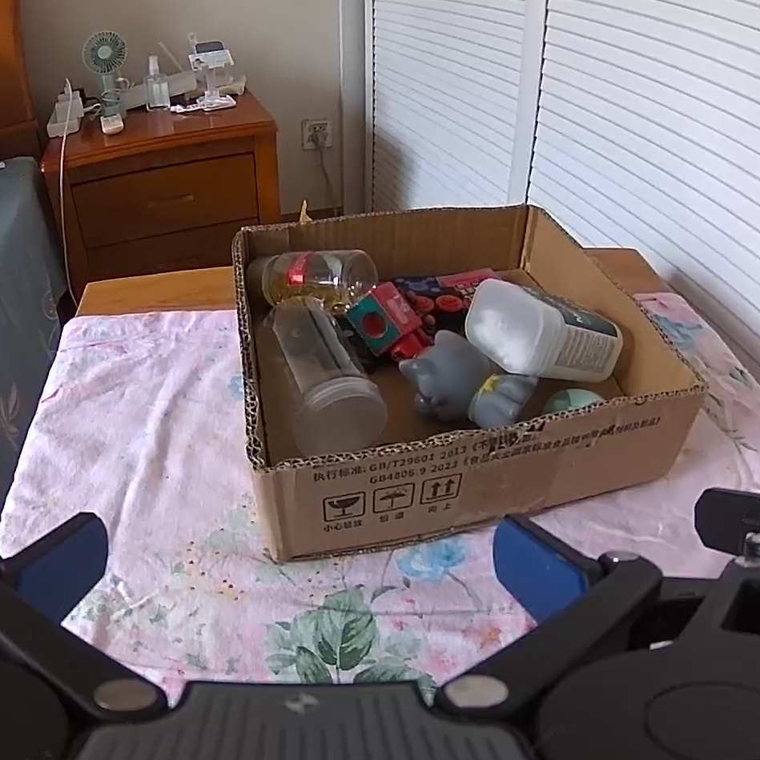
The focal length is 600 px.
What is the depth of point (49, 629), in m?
0.072
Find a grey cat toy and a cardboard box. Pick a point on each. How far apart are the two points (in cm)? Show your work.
Grey cat toy: pixel (456, 380), depth ≈ 32.5 cm
Cardboard box: pixel (434, 477), depth ≈ 27.3 cm
Gap in the image plane ≈ 5.2 cm
Depth gap = 32.5 - 27.3 = 5.2 cm
Straight-line distance = √(gap in the image plane² + depth gap²) = √(5.2² + 5.2²) = 7.4 cm
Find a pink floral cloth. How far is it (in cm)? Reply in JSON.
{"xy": [136, 438], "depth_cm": 37.9}
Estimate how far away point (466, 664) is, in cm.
25.3
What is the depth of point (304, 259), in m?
0.403
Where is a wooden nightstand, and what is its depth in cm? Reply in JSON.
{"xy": [158, 195], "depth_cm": 113.7}
